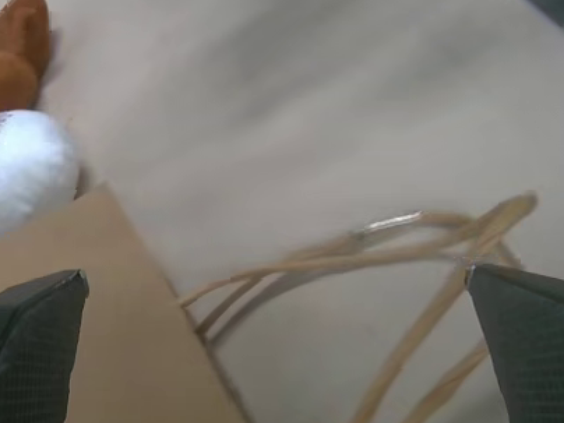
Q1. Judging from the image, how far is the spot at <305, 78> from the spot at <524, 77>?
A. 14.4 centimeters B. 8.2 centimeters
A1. B

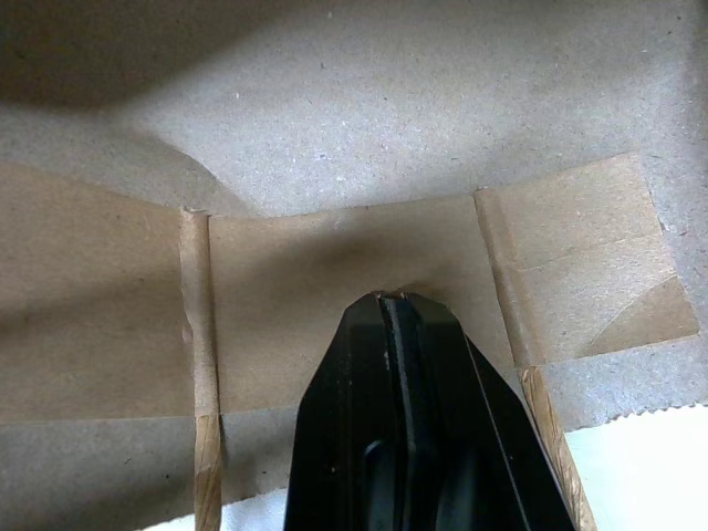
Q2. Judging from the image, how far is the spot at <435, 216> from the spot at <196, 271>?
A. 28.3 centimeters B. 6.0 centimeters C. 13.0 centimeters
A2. B

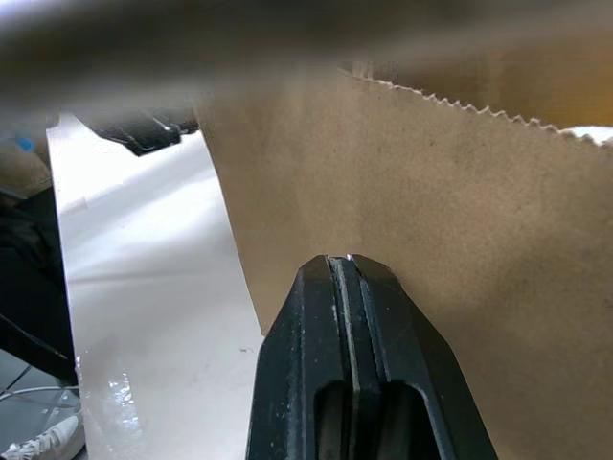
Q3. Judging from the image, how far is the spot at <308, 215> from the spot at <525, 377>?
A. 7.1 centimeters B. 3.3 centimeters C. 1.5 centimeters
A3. A

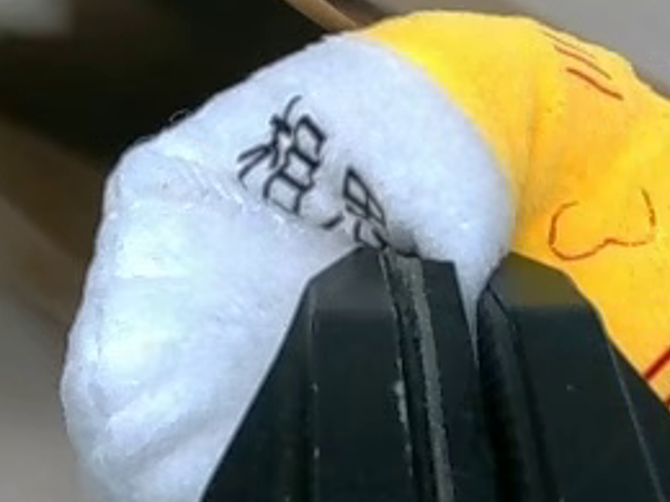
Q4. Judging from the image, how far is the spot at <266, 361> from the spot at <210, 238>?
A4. 1.5 centimeters

